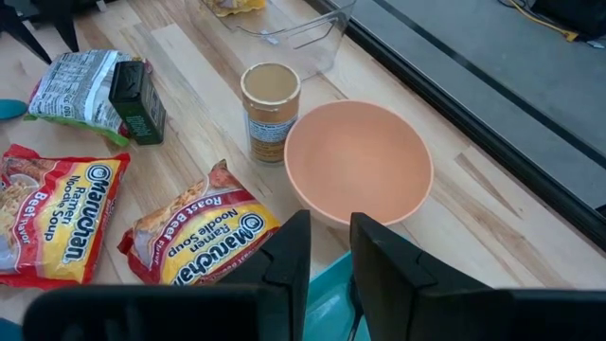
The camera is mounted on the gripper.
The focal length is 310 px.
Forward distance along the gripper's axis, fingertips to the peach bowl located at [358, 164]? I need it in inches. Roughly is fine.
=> around 10 in
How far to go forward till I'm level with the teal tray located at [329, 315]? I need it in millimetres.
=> around 128 mm
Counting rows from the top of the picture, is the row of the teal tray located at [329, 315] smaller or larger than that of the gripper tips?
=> larger
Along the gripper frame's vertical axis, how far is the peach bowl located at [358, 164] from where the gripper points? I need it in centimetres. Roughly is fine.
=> down by 7 cm
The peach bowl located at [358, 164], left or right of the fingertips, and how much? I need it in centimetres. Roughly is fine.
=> right by 5 cm
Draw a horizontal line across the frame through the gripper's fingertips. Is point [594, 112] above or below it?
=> above
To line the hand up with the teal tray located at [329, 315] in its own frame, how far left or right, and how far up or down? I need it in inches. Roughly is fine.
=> right by 1 in and down by 7 in
